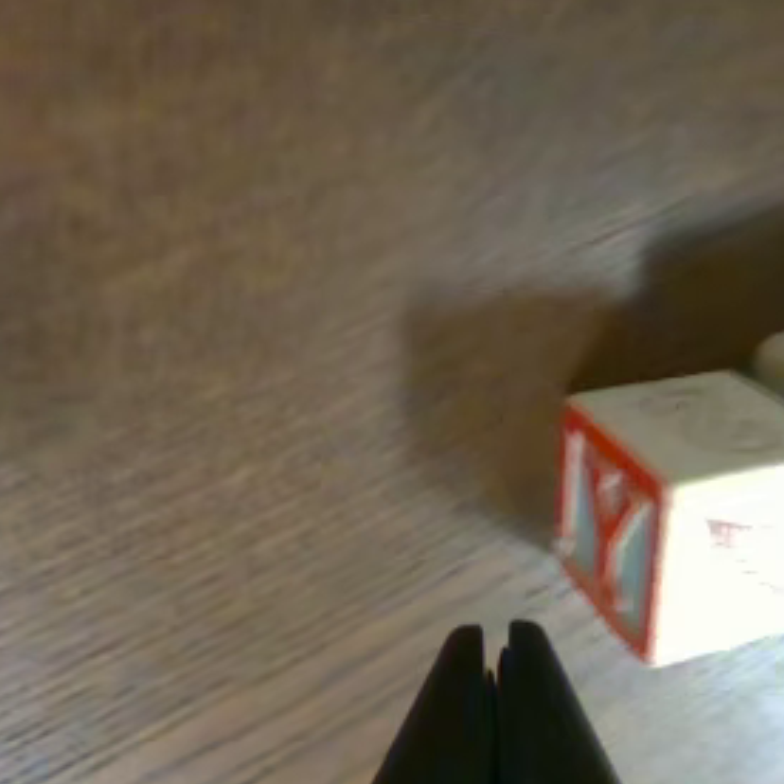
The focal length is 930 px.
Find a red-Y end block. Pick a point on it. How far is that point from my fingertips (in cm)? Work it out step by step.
Where the fingertips would meet: at (496, 672), depth ≈ 9.5 cm
Red-Y end block: at (711, 515), depth ≈ 12.7 cm
Forward = object depth - fingertip depth = 12.7 - 9.5 = 3.2 cm
Right of the fingertips ≈ 2.9 cm
Down from the fingertips ≈ -1.0 cm
Total distance = sqrt(forward^2 + right^2 + down^2) = sqrt(3.2^2 + 2.9^2 + (-1.0)^2) = 4.4 cm
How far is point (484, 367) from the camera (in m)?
0.138
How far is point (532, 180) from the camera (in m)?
0.132
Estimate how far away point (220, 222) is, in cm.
11.7
